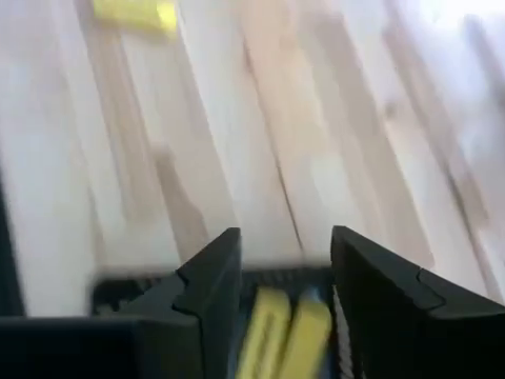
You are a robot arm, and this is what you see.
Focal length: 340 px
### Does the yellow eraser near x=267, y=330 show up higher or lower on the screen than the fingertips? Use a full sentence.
In the photo, the yellow eraser near x=267, y=330 appears lower than the fingertips.

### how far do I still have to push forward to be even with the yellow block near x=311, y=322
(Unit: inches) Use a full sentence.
Along the gripper's pointing direction, the yellow block near x=311, y=322 lies ahead of the fingertips by 3.3 inches.

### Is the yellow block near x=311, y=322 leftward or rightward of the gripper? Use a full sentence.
To reach the yellow block near x=311, y=322, the hand has to go right.

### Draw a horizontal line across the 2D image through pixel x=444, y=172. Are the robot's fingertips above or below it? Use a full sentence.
The robot's fingertips appear below pixel x=444, y=172 in the 2D image.

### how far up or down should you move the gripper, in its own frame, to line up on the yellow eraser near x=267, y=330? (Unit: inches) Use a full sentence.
In the end effector's frame, the vertical correction needed to align with the yellow eraser near x=267, y=330 is 4.4 inches down.

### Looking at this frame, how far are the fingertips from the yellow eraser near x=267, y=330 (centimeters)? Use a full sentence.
The distance separating the yellow eraser near x=267, y=330 from the fingertips is 13.8 centimeters.

